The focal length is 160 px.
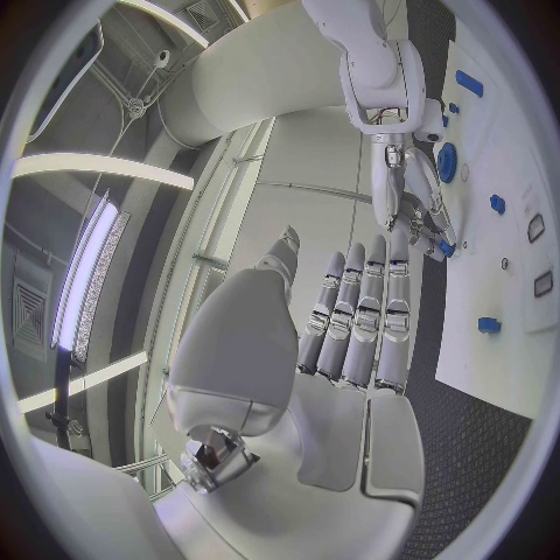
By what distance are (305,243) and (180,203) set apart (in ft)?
5.68

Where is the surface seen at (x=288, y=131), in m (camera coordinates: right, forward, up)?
(0.059, 1.272, 1.170)

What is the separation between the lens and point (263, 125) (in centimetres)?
198.4

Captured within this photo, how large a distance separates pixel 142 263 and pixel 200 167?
1267 mm

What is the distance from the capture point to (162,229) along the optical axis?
1.73 m

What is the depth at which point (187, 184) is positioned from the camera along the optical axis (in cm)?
131.2

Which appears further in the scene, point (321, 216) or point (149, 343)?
point (149, 343)

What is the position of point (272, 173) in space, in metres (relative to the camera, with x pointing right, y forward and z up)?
(-0.088, 1.247, 0.754)

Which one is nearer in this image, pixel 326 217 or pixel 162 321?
pixel 326 217

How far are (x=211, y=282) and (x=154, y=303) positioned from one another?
2.523 feet

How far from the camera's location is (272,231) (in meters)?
1.16

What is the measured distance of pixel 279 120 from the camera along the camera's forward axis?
1.34m

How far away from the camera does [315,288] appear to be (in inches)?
38.54

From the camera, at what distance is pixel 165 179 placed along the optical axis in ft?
3.79

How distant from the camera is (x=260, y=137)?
6.392ft

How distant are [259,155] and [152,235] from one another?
5.456 feet

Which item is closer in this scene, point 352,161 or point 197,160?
point 352,161

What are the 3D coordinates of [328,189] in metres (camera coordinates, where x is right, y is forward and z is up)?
(0.334, 1.055, 0.541)

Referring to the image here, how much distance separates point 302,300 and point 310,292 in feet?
0.22

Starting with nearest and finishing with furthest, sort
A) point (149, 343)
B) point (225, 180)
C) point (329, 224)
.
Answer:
point (329, 224), point (149, 343), point (225, 180)

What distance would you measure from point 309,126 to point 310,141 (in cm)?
18.5

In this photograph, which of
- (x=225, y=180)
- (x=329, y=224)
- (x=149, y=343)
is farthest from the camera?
(x=225, y=180)

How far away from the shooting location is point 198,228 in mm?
1893
